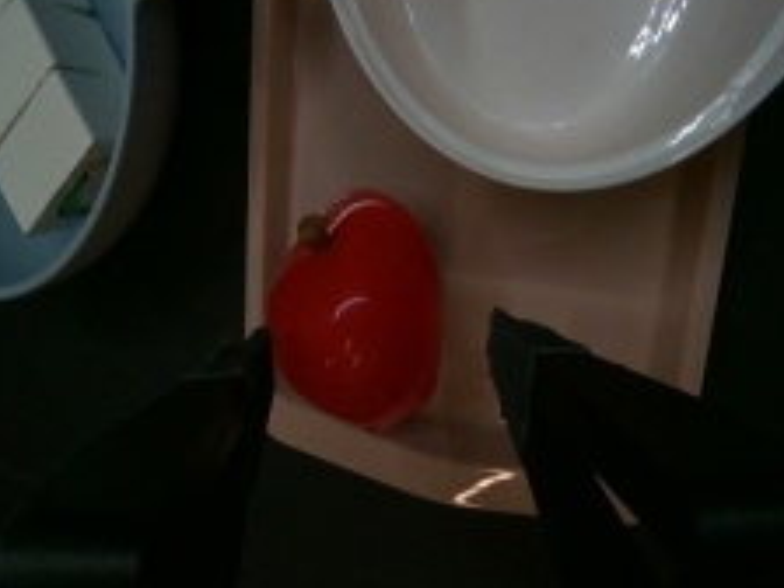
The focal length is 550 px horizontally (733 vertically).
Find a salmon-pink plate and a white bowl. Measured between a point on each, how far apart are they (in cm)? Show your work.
Salmon-pink plate: pixel (659, 327), depth ~ 17.8 cm
White bowl: pixel (572, 12), depth ~ 17.1 cm
Difference in the image plane ~ 8.1 cm
Depth difference = 17.8 - 17.1 = 0.7 cm
Distance = sqrt(difference in the image plane**2 + depth difference**2) = sqrt(8.1**2 + 0.7**2) = 8.1 cm
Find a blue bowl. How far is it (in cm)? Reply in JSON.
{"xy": [152, 103], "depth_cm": 16.7}
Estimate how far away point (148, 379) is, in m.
0.234
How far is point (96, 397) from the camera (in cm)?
24.5
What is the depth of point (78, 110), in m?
0.167
